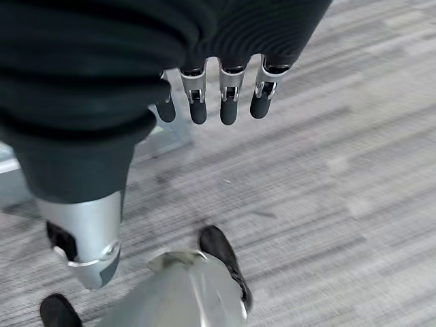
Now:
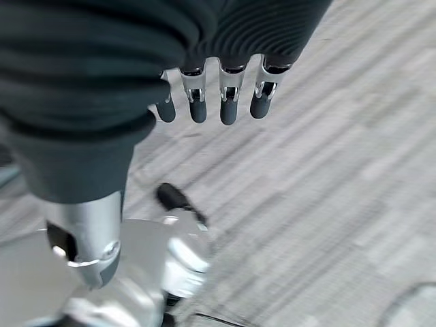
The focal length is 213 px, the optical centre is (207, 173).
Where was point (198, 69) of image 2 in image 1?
on the gripper
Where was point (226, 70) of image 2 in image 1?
on the gripper
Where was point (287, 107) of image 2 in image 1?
[407, 215]
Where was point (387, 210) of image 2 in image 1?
out of view
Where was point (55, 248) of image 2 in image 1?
on the gripper
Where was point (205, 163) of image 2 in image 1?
[275, 257]
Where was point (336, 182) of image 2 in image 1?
out of view
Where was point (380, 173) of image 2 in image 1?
out of view
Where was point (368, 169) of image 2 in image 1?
out of view
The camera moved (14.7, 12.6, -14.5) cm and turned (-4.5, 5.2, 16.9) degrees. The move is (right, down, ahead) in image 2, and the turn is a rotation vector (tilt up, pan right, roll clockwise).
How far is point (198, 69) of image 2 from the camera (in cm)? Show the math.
Match in image 1: it moves with the camera, so can't triangulate
Depth ≈ 14.0 cm
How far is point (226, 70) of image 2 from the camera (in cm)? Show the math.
Match in image 1: it moves with the camera, so can't triangulate
Depth ≈ 13.3 cm
